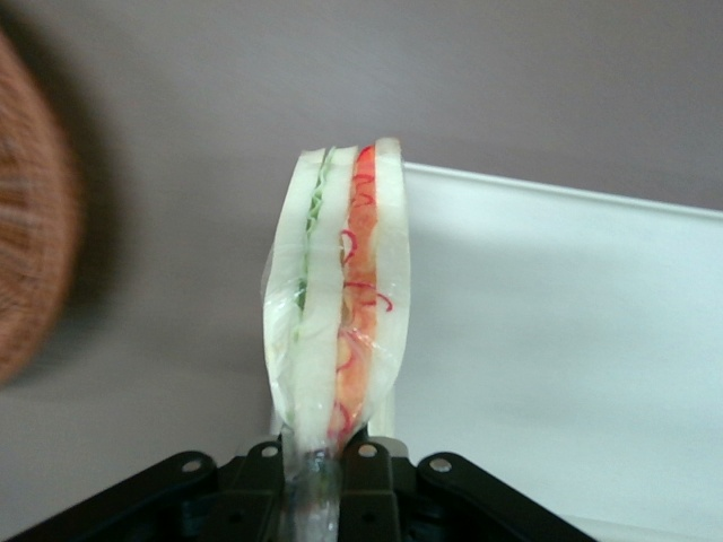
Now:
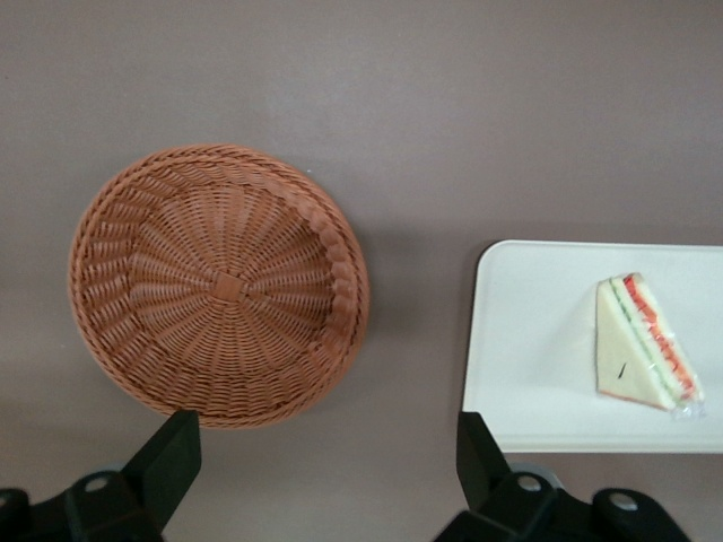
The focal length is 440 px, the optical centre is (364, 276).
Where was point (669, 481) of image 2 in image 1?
out of view
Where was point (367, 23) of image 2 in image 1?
out of view
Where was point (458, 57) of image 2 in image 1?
out of view
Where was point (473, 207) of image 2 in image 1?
[297, 93]
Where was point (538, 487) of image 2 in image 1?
on the gripper
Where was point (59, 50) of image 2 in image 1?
out of view
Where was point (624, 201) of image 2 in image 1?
[566, 112]
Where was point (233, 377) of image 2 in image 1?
out of view
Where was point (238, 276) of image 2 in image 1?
out of view
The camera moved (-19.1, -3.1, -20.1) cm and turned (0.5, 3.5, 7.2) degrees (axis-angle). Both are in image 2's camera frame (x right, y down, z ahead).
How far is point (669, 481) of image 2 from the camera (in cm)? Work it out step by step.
Same point in image 1: out of view, so can't triangulate
Depth by eye ≈ 57.3 cm
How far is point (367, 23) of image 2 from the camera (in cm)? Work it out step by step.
Same point in image 1: out of view, so can't triangulate
Depth by eye ≈ 42.5 cm
